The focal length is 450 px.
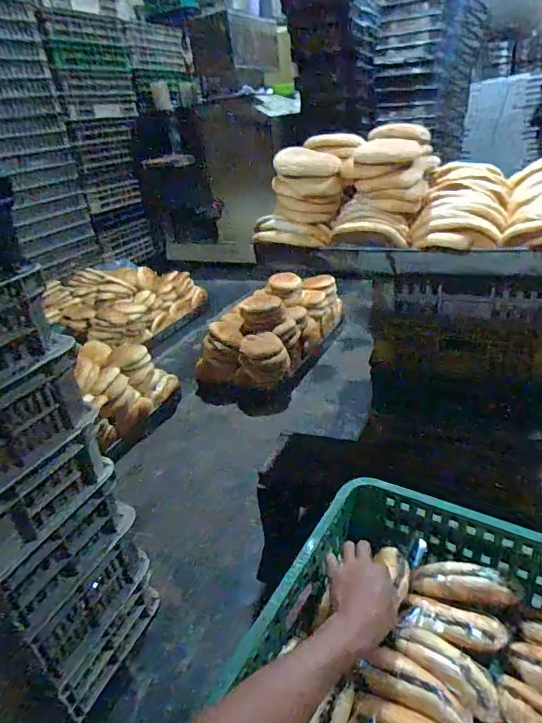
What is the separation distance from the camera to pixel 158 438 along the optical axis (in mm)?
1564

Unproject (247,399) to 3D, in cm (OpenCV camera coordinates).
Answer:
(-8.7, 13.8, 166.5)

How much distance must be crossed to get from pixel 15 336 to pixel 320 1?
2.404 metres

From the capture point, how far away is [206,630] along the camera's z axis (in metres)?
1.049

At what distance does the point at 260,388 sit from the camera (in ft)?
5.450

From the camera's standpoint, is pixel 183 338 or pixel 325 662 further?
pixel 183 338

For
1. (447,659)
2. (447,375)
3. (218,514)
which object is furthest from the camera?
(218,514)

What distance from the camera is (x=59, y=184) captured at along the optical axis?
224.5 cm

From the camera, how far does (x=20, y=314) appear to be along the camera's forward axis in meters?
0.641

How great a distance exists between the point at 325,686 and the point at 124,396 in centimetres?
117.2

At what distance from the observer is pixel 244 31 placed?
7.424 ft

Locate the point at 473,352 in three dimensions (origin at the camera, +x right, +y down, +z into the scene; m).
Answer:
(0.437, -0.020, 0.975)

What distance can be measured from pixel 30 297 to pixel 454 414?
0.870 m

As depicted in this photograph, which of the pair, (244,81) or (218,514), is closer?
(218,514)

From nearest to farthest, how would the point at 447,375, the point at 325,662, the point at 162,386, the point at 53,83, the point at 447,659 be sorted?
the point at 325,662 → the point at 447,659 → the point at 447,375 → the point at 162,386 → the point at 53,83

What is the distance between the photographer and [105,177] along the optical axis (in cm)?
254.4

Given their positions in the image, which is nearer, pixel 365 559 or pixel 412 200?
pixel 365 559

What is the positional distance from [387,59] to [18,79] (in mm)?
1833

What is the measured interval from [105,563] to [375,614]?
542 millimetres

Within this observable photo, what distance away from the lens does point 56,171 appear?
86.61 inches

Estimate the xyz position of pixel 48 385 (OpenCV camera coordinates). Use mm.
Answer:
(-329, 35, 667)

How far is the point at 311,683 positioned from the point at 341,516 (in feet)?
0.875

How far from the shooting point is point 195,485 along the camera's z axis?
1453mm
